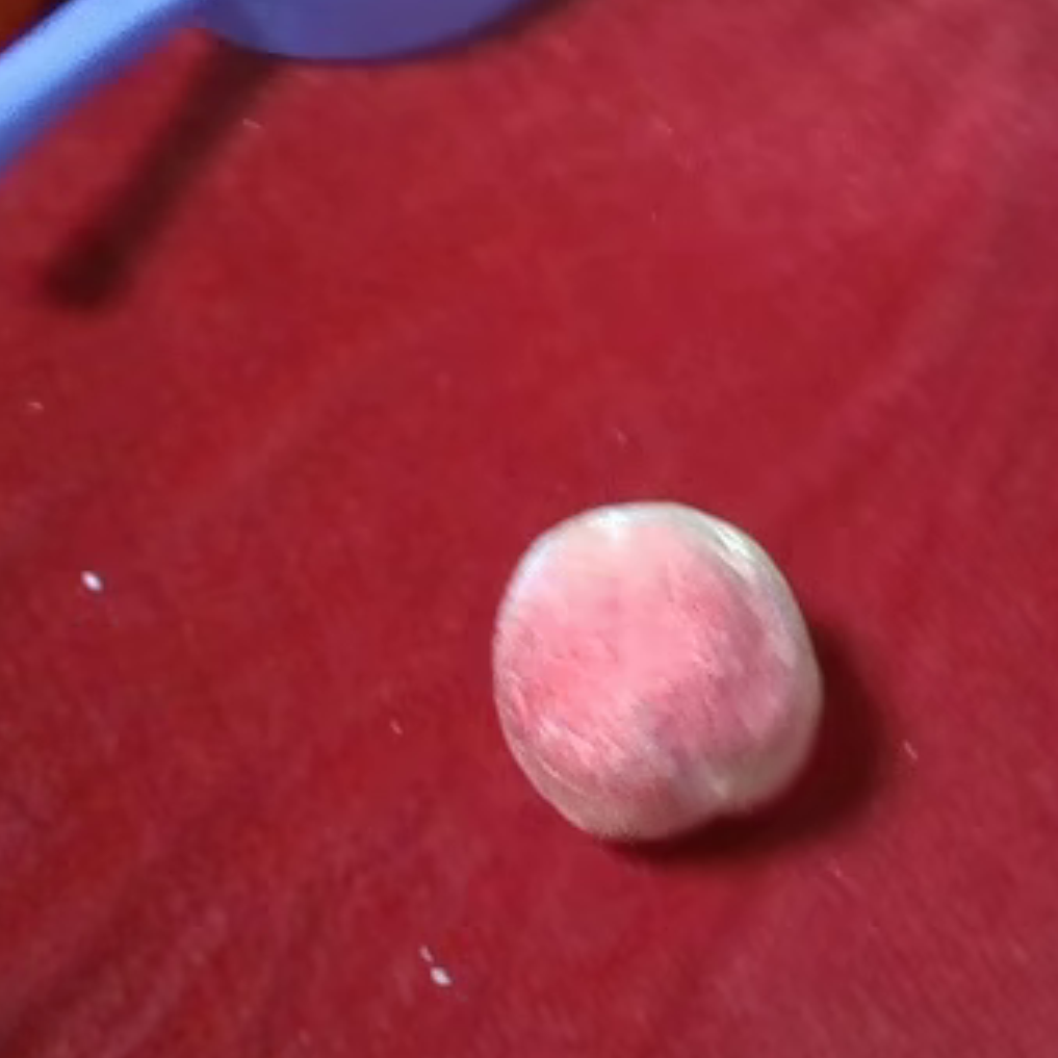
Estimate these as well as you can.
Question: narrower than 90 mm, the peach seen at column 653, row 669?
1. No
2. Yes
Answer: 2.

